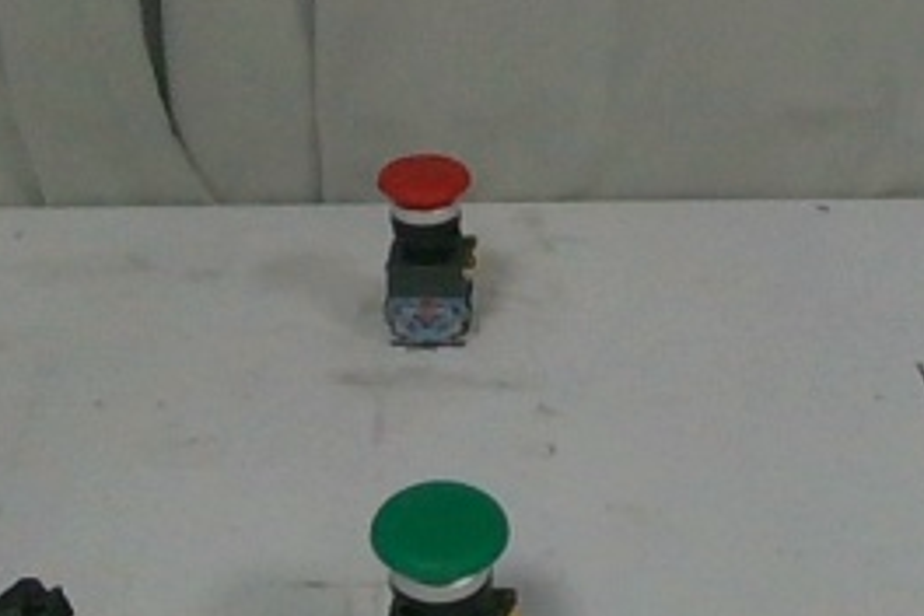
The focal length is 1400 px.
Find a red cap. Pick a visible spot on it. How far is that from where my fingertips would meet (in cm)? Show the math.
Where the fingertips would meet: at (577, 585), depth ≈ 10.0 cm
Red cap: at (432, 183), depth ≈ 56.4 cm
Ahead = object depth - fingertip depth = 56.4 - 10.0 = 46.4 cm
Right of the fingertips ≈ -2.2 cm
Down from the fingertips ≈ -5.8 cm
Distance = sqrt(ahead^2 + right^2 + down^2) = sqrt(46.4^2 + (-2.2)^2 + (-5.8)^2) = 46.8 cm
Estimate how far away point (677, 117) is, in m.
0.67
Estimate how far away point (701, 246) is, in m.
0.67
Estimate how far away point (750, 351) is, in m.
0.59
